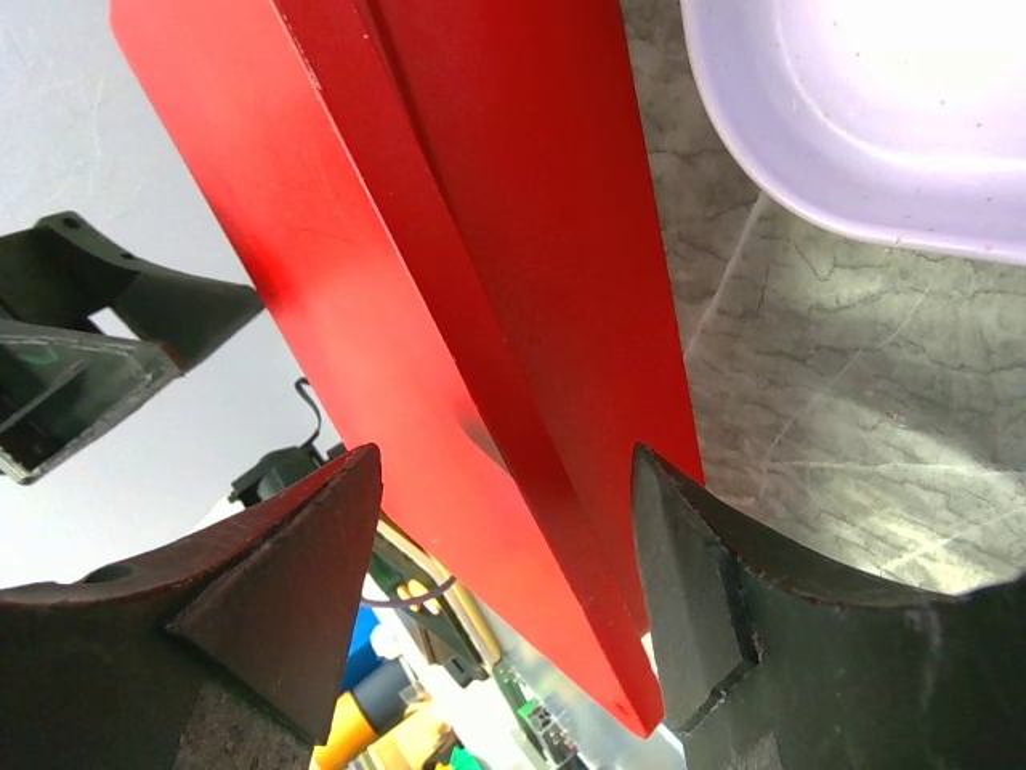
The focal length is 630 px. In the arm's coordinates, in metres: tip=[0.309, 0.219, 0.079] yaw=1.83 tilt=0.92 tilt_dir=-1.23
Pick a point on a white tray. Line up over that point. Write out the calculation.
White tray: pixel (874, 113)
Spot straight below the gripper: (589, 402)
Gap right in the picture: about 0.021 m
Gap up in the picture: about 0.075 m
Picture right, in the arm's axes = (cos(yaw), sin(yaw)) = (cos(1.83), sin(1.83)) = (-0.256, 0.967)
Picture up, in the arm's axes = (-sin(yaw), cos(yaw)) = (-0.967, -0.256)
Move = gap right * picture right + gap up * picture up = 0.021 * (-0.256, 0.967) + 0.075 * (-0.967, -0.256) = (-0.078, 0.001) m
New position = tip + move = (0.309, 0.219) + (-0.078, 0.001) = (0.231, 0.220) m
Distance to move = sqrt((-0.078)^2 + 0.001^2) = 0.078 m
Already lined up (within 0.02 m)? 0.078 >= 0.02, so no
